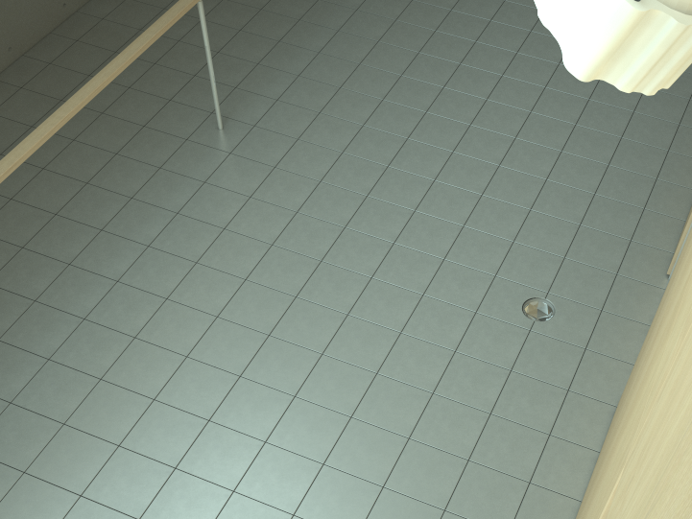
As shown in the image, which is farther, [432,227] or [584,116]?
[584,116]

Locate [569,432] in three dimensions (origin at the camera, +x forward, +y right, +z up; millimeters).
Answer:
(4057, 1139, -842)

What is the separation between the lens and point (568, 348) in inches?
176

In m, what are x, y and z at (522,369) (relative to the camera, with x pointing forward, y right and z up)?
(4.37, 0.94, -0.56)

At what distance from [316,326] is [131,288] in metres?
1.08

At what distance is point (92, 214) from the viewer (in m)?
5.34

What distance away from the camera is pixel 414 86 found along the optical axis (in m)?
6.32

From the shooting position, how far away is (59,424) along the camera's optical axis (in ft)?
13.6

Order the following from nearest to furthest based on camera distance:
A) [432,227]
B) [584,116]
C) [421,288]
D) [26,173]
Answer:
[421,288] < [432,227] < [26,173] < [584,116]

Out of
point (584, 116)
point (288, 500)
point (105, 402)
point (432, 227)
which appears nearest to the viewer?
point (288, 500)

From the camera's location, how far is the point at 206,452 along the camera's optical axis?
13.1 feet

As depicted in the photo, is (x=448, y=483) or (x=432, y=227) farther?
(x=432, y=227)

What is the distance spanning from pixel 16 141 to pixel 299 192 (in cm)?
189

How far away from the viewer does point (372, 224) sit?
207 inches

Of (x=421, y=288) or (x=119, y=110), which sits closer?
(x=421, y=288)

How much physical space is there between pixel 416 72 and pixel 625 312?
8.48 ft

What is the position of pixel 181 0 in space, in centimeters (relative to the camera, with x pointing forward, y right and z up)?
(532, -91, 138)

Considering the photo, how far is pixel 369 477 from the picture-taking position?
12.7 feet

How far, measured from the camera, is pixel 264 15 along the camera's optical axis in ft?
23.0

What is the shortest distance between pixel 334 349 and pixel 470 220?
1.34m

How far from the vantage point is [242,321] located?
15.3 feet

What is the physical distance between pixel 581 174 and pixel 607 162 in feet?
0.73

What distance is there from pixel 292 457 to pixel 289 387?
0.45m
